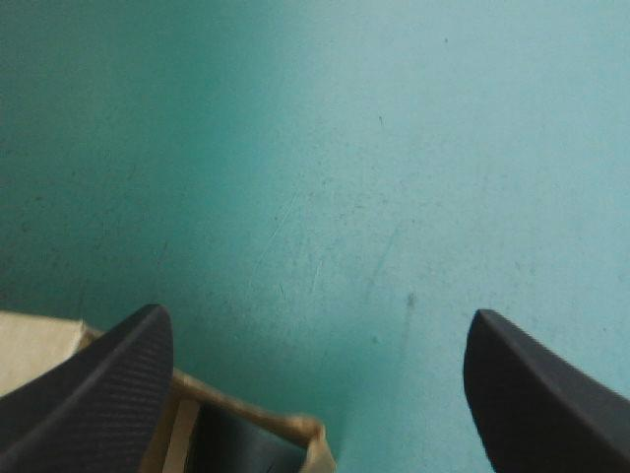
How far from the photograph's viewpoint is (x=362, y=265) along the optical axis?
1.211ft

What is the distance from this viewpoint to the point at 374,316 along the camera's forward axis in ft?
1.176

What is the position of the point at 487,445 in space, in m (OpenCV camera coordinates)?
(0.039, 0.052, 0.109)

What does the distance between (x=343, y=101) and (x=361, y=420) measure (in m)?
0.247

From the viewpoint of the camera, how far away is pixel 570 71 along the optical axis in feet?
1.307

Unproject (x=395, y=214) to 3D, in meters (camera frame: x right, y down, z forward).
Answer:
(0.063, 0.000, 0.378)

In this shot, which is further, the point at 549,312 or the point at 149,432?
the point at 549,312

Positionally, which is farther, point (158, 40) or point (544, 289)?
point (158, 40)

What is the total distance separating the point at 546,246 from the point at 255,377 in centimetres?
23.5

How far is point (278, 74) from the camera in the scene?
0.416 m

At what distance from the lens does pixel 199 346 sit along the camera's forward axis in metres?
0.362

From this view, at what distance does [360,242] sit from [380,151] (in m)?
0.077

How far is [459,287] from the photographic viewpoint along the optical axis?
0.360 meters

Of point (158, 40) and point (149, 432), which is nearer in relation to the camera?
point (149, 432)

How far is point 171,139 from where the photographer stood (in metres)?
0.407

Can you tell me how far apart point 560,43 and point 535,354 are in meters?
0.387

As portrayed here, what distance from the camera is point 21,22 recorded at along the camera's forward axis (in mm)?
447
